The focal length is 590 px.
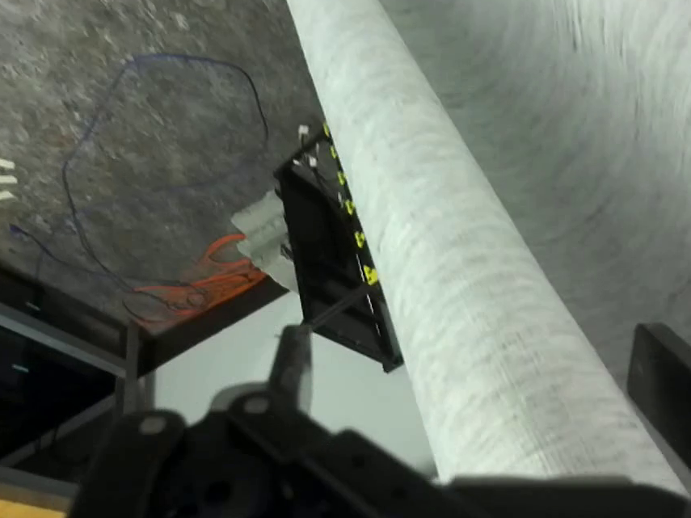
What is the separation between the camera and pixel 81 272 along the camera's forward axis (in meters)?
2.127

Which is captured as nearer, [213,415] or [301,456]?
[301,456]

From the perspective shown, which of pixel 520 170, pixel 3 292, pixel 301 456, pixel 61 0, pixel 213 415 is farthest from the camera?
pixel 3 292

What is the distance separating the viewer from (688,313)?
0.268 meters

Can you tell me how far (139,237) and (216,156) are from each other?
1.440 feet

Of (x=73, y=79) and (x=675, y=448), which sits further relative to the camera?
(x=73, y=79)

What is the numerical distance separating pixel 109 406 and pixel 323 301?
1190 mm

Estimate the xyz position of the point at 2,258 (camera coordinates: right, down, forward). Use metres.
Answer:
(-1.154, -0.002, 2.015)

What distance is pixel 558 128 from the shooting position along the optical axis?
1.106 ft

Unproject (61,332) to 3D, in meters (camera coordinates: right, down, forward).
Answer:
(-1.034, 0.269, 2.168)

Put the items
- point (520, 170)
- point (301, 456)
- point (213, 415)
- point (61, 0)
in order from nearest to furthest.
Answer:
point (301, 456) → point (213, 415) → point (520, 170) → point (61, 0)

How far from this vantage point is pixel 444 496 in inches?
3.27

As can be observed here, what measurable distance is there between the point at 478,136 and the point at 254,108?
57.24 inches

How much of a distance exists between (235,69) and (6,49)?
0.570 m

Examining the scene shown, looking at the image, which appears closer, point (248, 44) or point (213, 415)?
point (213, 415)

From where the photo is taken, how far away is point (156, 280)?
2226mm

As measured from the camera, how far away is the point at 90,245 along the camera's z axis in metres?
2.038

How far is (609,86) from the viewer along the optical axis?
0.288 meters

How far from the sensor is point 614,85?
0.284 metres

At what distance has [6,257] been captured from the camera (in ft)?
6.620

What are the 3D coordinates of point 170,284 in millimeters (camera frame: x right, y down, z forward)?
(-667, 99, 2264)

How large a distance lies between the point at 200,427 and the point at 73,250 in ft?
6.976

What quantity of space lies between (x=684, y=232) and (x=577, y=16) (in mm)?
123
